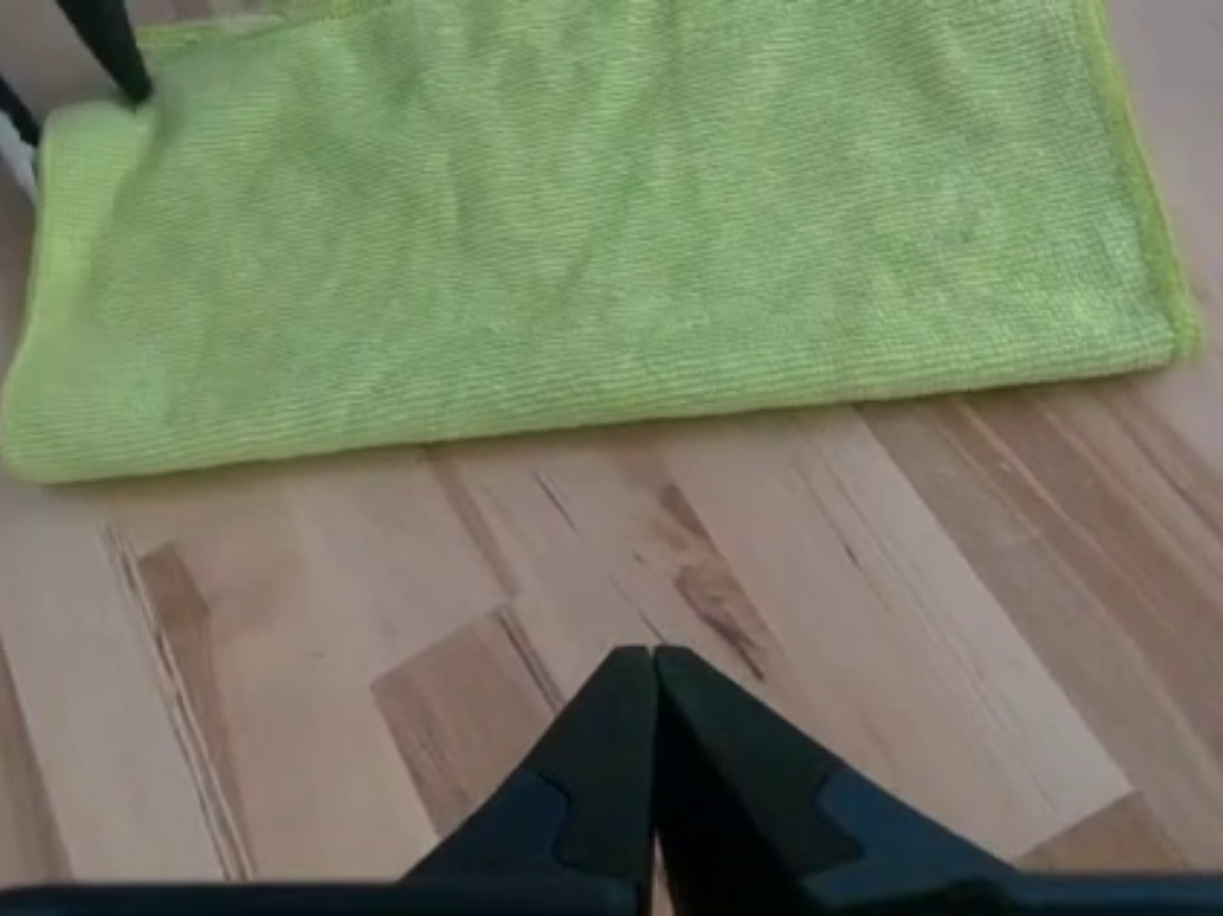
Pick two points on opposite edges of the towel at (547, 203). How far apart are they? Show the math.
Actual size ≈ 29.9 cm
Edges: (37, 256), (1138, 143)
Size in pixels = √((1138 - 37)² + (256 - 143)²) = 1107 px
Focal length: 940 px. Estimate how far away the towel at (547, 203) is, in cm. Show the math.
Distance = focal length × actual size / size in pixels = 940 × 29.9 / 1107 = 25.4 cm
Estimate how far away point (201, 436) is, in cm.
25.5
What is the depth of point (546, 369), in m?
0.238
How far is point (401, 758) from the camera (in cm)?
21.9
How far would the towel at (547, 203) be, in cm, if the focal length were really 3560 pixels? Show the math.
Distance = focal length × actual size / size in pixels = 3560 × 29.9 / 1107 = 96.2 cm
